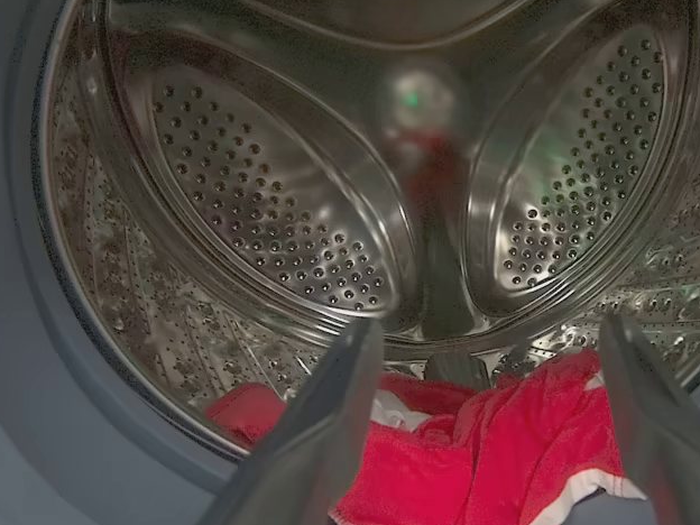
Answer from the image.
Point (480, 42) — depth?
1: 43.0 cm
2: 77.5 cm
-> 1: 43.0 cm
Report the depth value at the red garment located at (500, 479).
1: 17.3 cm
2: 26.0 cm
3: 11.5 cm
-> 2: 26.0 cm
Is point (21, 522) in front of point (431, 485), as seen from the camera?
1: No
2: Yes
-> 2: Yes
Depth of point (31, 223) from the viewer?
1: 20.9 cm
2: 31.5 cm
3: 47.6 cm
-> 1: 20.9 cm
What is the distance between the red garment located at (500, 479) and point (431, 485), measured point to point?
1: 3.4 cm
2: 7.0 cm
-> 1: 3.4 cm
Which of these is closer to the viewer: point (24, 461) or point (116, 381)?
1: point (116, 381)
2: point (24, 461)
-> 2: point (24, 461)
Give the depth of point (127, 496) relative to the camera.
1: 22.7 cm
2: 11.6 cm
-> 1: 22.7 cm
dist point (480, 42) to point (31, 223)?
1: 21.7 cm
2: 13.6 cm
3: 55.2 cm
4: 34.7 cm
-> 4: 34.7 cm
